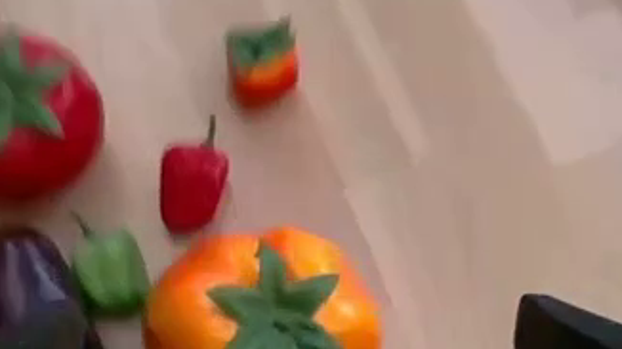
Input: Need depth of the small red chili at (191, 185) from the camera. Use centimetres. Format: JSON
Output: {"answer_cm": 24.4}
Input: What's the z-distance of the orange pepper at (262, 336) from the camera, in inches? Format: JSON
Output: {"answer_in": 7.4}
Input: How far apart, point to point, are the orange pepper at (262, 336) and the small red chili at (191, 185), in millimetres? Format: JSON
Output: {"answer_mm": 79}
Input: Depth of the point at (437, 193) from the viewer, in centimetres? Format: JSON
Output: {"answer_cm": 28.2}
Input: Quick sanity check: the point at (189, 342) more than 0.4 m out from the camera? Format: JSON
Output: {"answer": false}
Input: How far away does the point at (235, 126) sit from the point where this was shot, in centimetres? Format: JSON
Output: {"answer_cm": 28.2}
